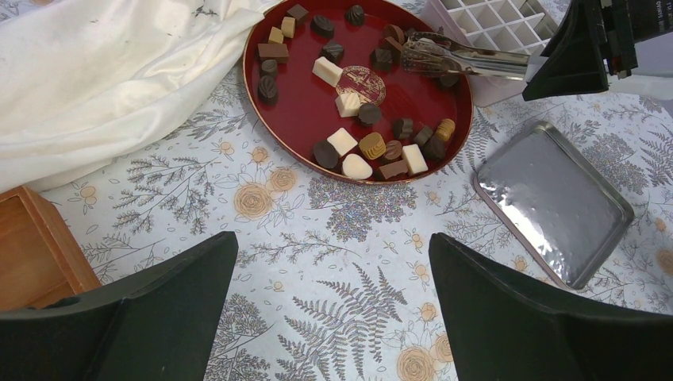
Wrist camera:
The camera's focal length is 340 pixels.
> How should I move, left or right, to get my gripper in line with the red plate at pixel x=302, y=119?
left
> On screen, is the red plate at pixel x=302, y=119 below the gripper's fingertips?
no
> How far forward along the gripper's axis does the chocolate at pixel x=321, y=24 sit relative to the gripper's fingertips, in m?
0.390 m
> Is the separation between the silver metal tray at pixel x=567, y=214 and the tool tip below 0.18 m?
no
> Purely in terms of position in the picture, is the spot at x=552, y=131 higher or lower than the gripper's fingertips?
higher
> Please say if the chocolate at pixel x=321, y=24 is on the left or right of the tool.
left
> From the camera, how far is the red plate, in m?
0.411 m
